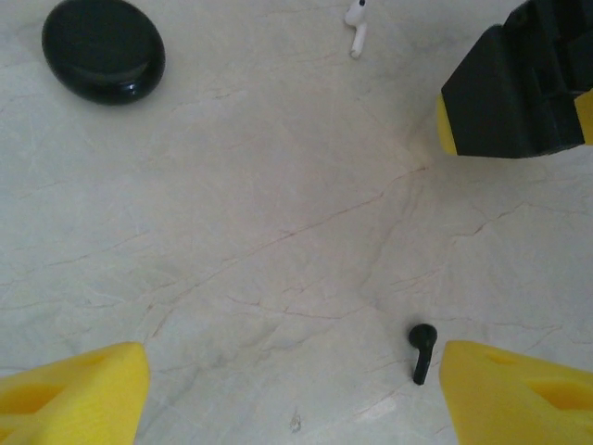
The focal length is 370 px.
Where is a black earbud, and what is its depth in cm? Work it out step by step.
Location: (422, 349)
Edge pixels: (422, 324), (422, 384)
Apparent size = 384 - 324 = 60 px
Actual size ≈ 3.2 cm
Depth = focal length · actual size / apparent size = 370 · 3.2 / 60 = 19.7 cm
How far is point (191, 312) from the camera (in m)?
0.168
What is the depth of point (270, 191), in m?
0.189
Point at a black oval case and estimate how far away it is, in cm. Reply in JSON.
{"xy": [104, 60], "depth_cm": 15.5}
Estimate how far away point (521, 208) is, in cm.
24.5
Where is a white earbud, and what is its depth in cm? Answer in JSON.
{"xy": [359, 40], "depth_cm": 21.7}
